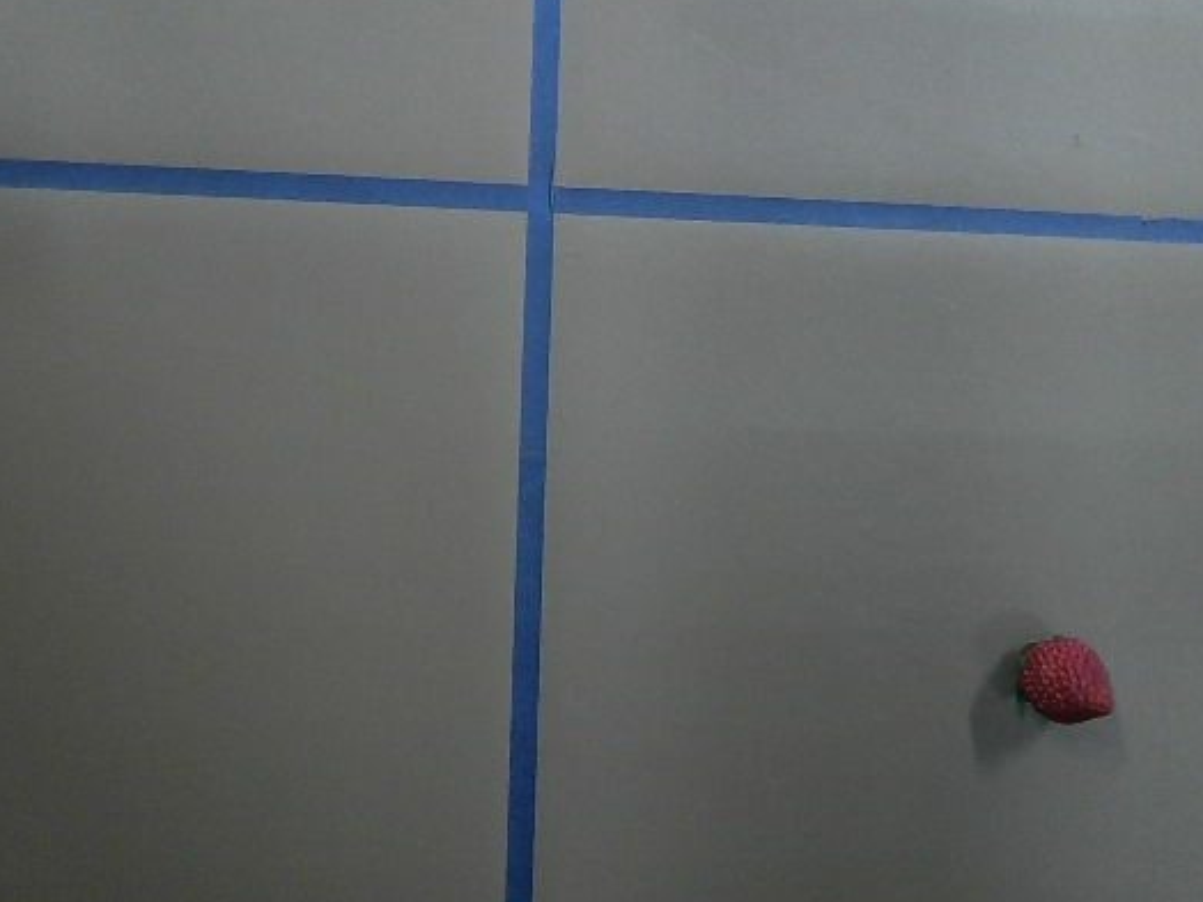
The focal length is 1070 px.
> Would you say the strawberry near (x=1064, y=675) is wider than 5 cm?
no
